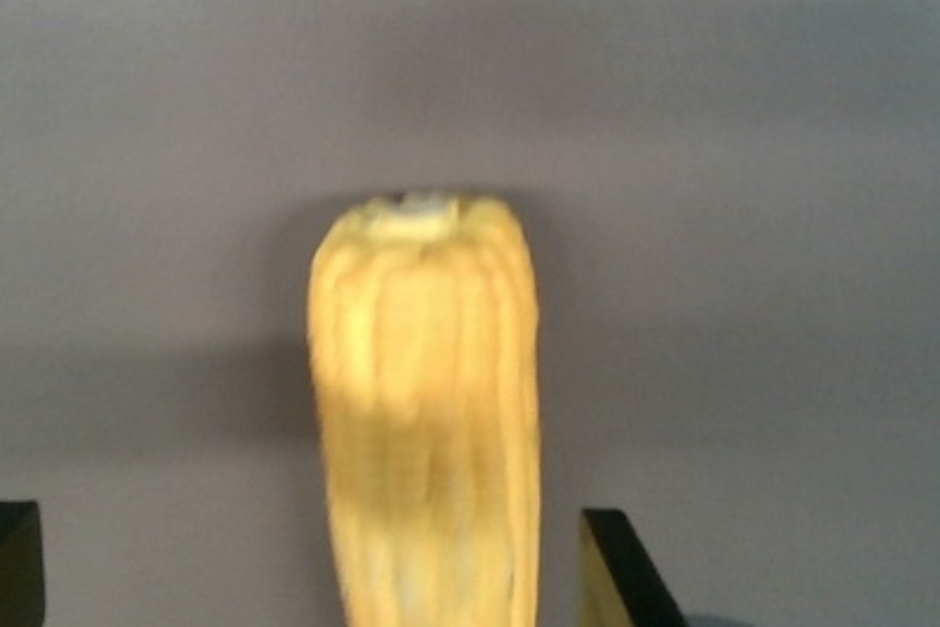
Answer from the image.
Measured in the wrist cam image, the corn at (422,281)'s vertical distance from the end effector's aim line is 4.1 centimeters up.
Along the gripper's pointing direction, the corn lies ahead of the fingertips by 1.9 centimeters.
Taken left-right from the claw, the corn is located 2.0 centimeters to the right.
